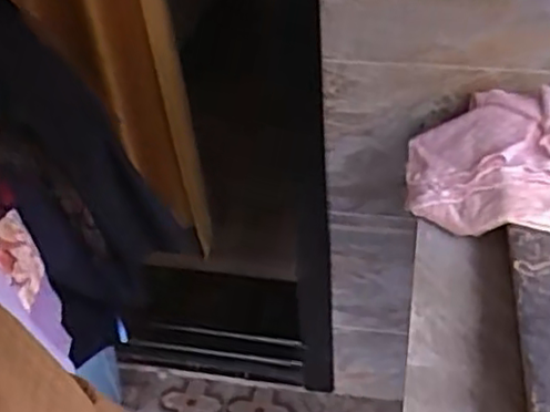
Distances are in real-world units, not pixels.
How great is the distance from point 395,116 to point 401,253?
277 mm

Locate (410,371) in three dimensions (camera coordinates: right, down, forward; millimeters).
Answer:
(141, 172, 770)

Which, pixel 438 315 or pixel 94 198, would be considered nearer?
pixel 438 315

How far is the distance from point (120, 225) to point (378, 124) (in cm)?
40.9

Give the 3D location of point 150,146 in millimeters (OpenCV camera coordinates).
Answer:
(-264, -126, 1594)

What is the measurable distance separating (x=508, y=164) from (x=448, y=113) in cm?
19.9

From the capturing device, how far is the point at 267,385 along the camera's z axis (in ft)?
5.260

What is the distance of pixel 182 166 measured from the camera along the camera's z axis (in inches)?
65.48

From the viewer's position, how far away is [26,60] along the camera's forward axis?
1.066 metres

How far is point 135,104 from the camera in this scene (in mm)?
1527

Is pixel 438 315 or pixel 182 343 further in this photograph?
pixel 182 343

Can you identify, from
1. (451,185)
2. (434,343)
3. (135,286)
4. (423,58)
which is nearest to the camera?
(434,343)

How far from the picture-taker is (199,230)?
5.847 ft

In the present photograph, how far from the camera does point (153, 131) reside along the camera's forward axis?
5.141 ft

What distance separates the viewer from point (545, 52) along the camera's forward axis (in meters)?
1.010

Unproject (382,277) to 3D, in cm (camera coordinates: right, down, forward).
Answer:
(19.0, 12.7, 132.0)

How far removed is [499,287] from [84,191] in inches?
22.04

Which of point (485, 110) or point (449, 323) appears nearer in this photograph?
point (449, 323)

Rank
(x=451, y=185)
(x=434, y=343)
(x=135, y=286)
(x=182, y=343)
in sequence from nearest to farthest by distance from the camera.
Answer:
(x=434, y=343) < (x=451, y=185) < (x=135, y=286) < (x=182, y=343)

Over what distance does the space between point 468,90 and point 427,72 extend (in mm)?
64

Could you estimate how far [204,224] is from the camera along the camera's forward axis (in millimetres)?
1797

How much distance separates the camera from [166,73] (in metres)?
1.542

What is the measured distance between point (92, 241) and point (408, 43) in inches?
20.77
